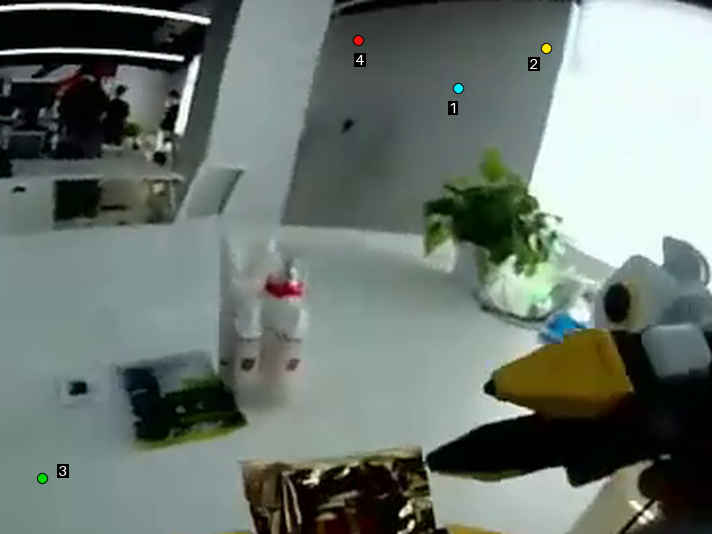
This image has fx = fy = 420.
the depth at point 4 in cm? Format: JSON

{"estimate_cm": 348.3}

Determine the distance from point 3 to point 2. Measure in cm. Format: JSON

{"estimate_cm": 309.9}

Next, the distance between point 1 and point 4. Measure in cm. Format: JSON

{"estimate_cm": 125.9}

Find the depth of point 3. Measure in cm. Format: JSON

{"estimate_cm": 24.3}

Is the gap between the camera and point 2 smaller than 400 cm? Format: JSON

{"estimate": true}

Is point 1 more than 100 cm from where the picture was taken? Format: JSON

{"estimate": true}

